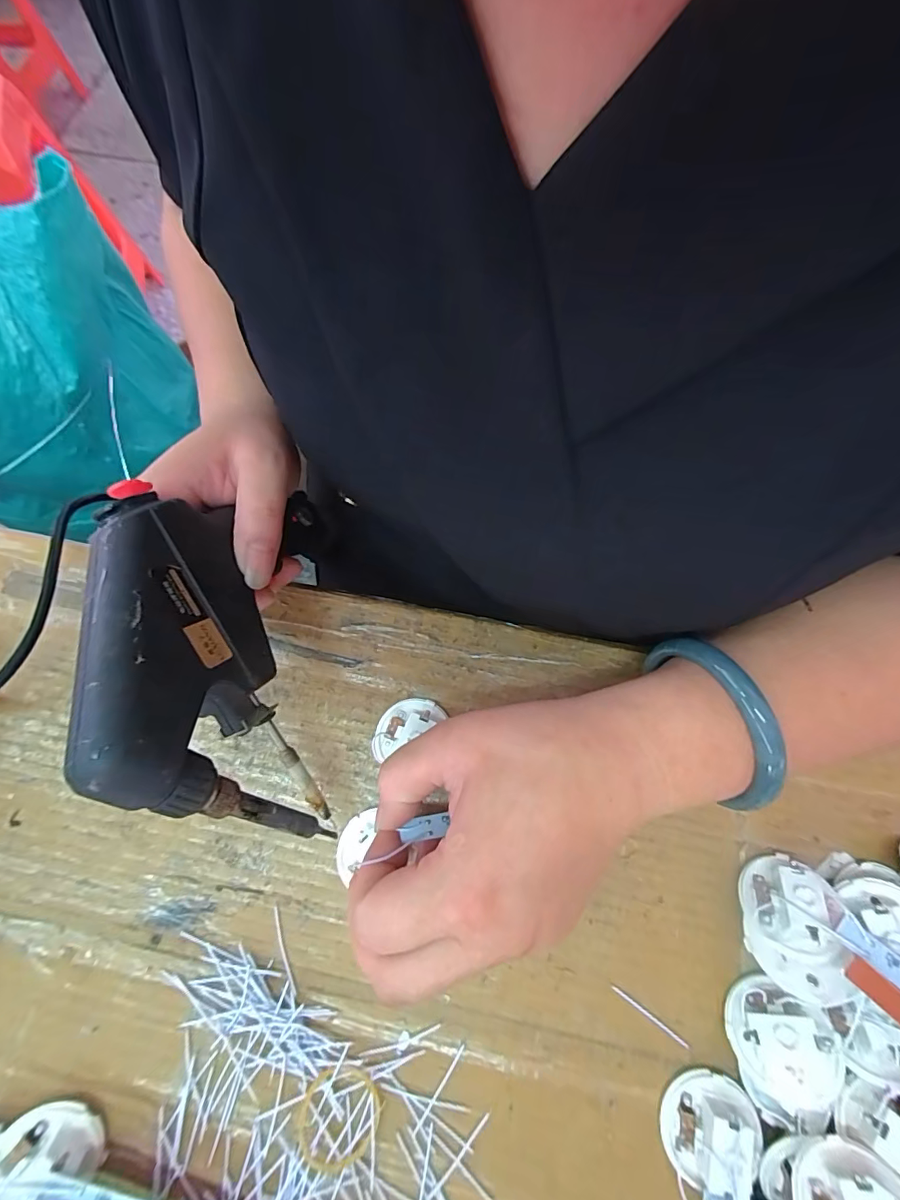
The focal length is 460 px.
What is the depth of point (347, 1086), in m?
0.185
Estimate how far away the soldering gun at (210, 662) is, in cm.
17.5
